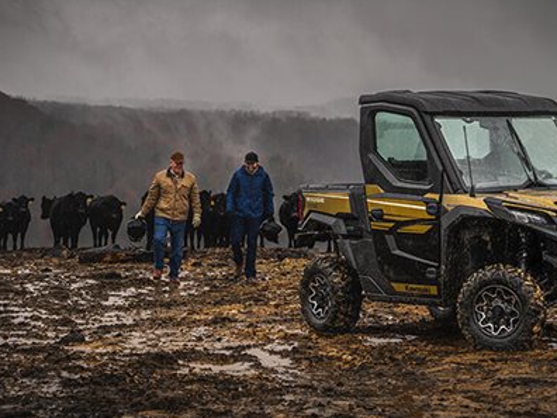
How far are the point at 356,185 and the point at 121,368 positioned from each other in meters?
3.89

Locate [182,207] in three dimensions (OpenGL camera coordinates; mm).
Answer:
(-1542, 23, -20161)

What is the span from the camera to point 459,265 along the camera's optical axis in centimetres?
1344

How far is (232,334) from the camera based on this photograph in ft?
48.5

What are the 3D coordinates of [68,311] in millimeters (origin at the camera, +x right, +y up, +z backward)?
(-2908, -1420, -17467)

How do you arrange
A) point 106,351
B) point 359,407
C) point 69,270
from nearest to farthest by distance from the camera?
point 359,407
point 106,351
point 69,270

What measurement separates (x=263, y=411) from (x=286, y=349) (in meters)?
3.48

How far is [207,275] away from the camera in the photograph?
2329 centimetres

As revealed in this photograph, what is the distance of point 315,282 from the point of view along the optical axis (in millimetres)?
14870

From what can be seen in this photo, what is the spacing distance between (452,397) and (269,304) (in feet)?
24.4

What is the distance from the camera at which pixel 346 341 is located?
14080 millimetres

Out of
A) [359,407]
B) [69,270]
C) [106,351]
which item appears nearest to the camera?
[359,407]

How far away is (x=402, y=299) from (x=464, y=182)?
1.53 metres

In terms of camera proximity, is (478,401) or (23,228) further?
(23,228)

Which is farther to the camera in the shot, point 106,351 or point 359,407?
point 106,351

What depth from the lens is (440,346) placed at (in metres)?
13.5

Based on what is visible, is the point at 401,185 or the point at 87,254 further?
the point at 87,254

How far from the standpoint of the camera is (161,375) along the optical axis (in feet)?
38.7

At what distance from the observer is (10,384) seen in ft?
37.3

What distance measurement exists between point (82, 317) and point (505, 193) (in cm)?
637

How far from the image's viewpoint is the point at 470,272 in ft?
44.0

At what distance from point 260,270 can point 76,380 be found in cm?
1248

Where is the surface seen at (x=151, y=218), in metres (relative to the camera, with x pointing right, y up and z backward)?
(-3.89, -0.30, -38.50)
